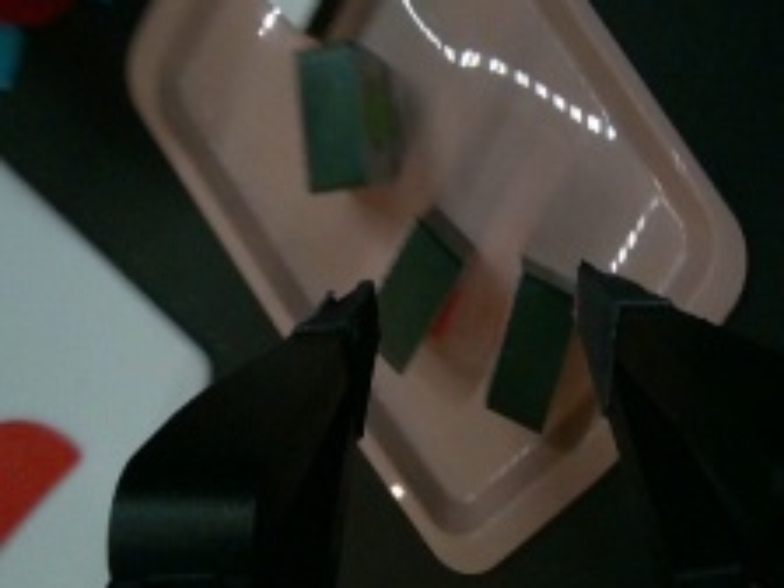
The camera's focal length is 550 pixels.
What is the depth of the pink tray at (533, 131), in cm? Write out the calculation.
True size ≈ 15.3 cm
Edge pixels: (245, 277), (603, 32)
Size in the image = √((603 − 245)² + (277 − 32)²) = 434 px
Depth = focal length × true size / size in the image = 550 × 15.3 / 434 = 19.4 cm
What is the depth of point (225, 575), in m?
0.070
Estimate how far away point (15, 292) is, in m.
0.239
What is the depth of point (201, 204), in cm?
21.7
